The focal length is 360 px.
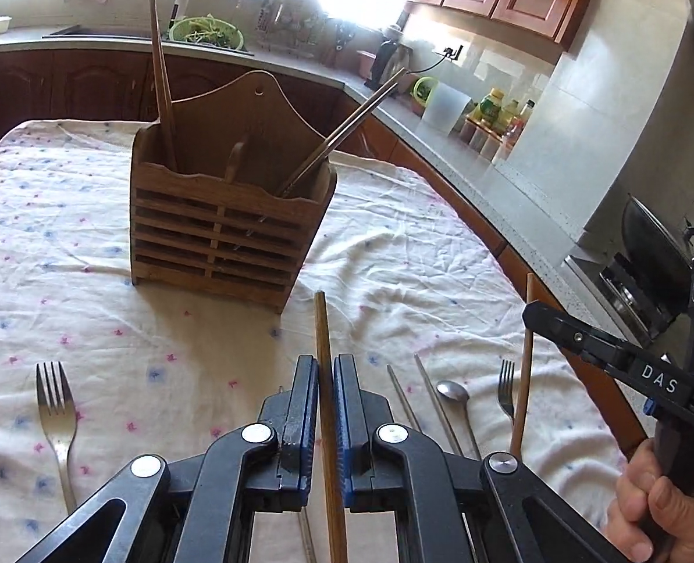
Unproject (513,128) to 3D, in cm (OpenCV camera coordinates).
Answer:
(60.0, -53.5, 109.2)

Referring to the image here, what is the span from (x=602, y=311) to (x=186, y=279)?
64.4 centimetres

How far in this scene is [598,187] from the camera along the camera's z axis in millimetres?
731

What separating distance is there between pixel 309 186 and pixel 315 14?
1.481 metres

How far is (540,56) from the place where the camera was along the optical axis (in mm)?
1011

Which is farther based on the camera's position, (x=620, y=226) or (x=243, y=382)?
(x=620, y=226)

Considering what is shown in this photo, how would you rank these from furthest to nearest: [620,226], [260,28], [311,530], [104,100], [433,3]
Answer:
1. [260,28]
2. [433,3]
3. [104,100]
4. [620,226]
5. [311,530]

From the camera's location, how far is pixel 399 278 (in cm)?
44.0

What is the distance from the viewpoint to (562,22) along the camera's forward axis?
68.4 centimetres

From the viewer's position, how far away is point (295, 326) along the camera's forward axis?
1.050 ft

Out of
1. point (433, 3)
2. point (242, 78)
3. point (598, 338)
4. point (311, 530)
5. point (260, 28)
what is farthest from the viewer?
point (260, 28)

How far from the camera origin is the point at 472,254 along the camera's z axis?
1.881ft

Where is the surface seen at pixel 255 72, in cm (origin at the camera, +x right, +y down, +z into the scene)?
(-6.9, -16.3, 24.0)

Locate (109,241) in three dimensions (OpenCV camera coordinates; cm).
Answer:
(-23.0, -3.8, 29.3)

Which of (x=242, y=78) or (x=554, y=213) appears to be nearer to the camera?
(x=242, y=78)

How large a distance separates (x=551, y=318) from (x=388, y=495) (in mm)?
164

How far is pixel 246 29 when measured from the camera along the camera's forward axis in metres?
1.327

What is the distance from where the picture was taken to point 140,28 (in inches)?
43.53

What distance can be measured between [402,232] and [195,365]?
37.5 centimetres

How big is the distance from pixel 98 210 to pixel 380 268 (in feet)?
1.112

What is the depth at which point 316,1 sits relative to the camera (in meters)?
1.232

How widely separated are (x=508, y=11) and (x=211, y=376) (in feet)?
4.208

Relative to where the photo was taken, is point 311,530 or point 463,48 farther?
point 463,48
